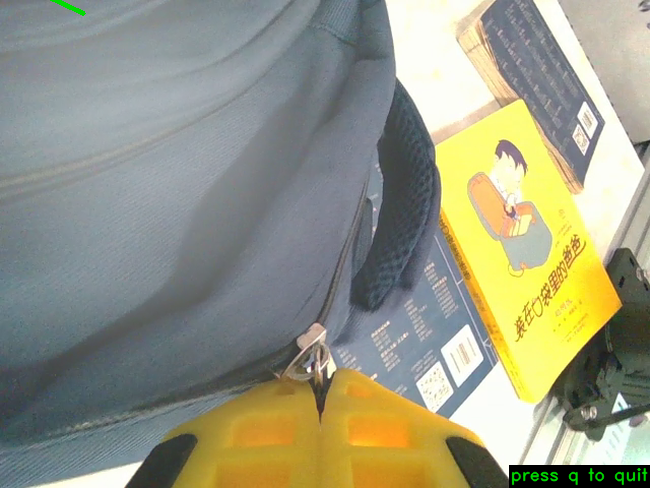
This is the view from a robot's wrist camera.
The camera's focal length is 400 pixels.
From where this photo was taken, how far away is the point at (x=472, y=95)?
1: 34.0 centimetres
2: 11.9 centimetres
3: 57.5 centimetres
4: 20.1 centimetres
1
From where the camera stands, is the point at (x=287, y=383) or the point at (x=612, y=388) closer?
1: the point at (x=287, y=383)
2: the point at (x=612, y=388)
1
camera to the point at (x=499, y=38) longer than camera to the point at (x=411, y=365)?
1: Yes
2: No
1
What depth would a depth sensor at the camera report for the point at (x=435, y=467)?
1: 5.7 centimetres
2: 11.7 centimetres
1
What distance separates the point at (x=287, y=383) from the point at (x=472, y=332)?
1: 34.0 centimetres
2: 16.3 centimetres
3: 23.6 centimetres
3
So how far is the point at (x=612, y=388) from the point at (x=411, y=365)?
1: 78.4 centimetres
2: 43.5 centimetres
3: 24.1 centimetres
3
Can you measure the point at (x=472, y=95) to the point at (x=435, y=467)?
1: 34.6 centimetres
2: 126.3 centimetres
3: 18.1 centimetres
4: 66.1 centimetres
1
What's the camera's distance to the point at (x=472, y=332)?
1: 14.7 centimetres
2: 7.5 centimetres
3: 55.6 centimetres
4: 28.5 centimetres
4
